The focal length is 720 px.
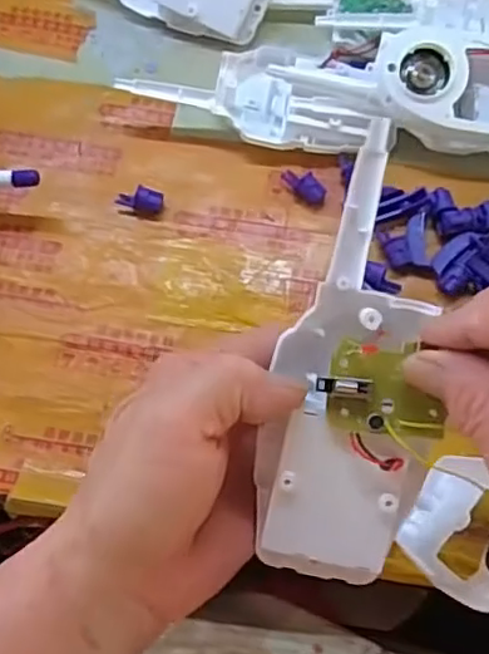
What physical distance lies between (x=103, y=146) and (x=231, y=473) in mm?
257

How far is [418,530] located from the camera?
0.36 meters

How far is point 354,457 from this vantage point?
257 millimetres

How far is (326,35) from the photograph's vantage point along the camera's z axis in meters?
0.46

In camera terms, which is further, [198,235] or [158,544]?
[198,235]

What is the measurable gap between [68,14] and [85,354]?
239mm

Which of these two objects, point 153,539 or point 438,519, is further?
point 438,519

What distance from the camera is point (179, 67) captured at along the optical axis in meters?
0.46

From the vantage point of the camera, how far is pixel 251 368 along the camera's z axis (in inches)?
9.55

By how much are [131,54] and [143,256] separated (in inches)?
5.63

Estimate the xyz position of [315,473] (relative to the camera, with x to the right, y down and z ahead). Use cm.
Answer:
(2.6, 5.3, 26.1)

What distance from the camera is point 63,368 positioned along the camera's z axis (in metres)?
0.39

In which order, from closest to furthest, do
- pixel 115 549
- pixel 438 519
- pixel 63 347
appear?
pixel 115 549 → pixel 438 519 → pixel 63 347

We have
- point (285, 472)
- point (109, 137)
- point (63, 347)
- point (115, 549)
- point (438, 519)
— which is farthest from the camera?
point (109, 137)

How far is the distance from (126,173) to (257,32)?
0.13 meters

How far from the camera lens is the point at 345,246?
257 millimetres

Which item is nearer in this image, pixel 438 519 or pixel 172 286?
pixel 438 519

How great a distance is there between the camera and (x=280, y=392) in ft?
0.82

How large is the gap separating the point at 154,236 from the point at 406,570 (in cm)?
22.6

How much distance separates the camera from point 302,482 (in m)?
0.26

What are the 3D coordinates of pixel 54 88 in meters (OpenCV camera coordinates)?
(-0.121, -0.152, 0.458)

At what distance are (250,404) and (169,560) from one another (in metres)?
0.06

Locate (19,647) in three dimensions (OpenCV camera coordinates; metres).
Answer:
(-0.075, 0.107, 0.239)
